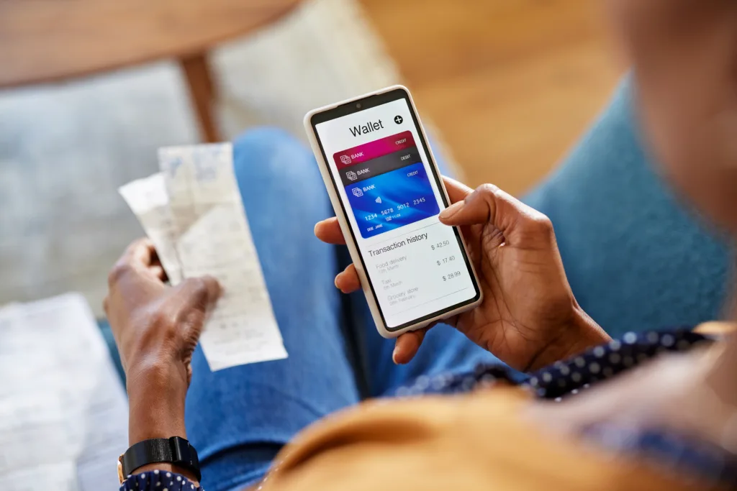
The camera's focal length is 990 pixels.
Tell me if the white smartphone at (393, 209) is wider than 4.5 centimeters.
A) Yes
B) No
A
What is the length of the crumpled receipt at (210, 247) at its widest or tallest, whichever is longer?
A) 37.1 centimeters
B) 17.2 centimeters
B
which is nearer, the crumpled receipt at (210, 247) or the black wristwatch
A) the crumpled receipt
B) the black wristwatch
B
